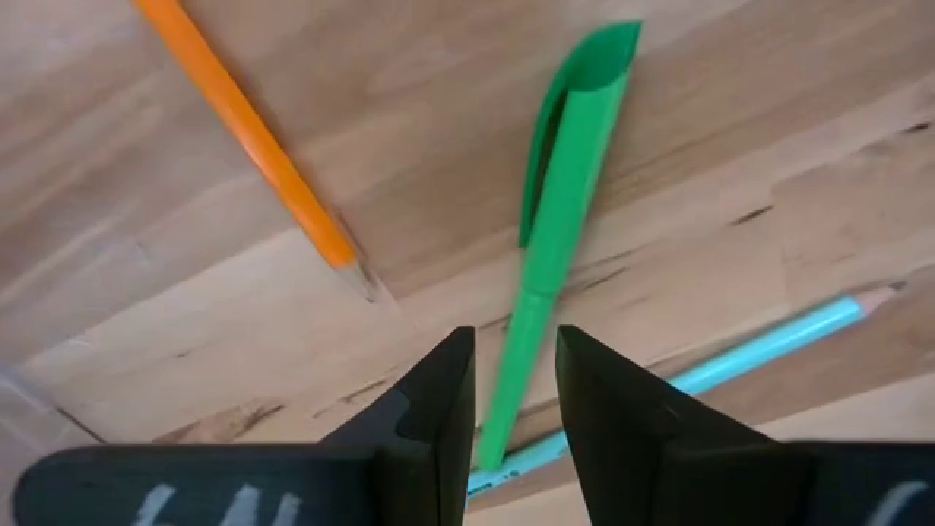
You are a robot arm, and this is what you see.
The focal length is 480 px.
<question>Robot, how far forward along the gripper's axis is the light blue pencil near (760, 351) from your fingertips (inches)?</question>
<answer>About 1.1in</answer>
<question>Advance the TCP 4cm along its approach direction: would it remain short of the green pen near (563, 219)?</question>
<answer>Nope</answer>
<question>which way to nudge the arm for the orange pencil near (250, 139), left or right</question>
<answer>Left</answer>
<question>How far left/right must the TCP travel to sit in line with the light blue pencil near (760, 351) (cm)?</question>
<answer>Right 7.5cm</answer>
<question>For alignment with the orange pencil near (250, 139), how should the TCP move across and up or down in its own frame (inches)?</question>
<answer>Left 2.5in, up 1.8in</answer>
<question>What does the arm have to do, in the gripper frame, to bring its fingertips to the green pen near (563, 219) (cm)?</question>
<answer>Right 1.0cm, up 2.6cm, forward 1.5cm</answer>
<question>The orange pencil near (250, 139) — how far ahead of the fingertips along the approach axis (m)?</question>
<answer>About 0.015m</answer>
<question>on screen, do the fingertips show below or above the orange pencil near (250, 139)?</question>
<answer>Below</answer>
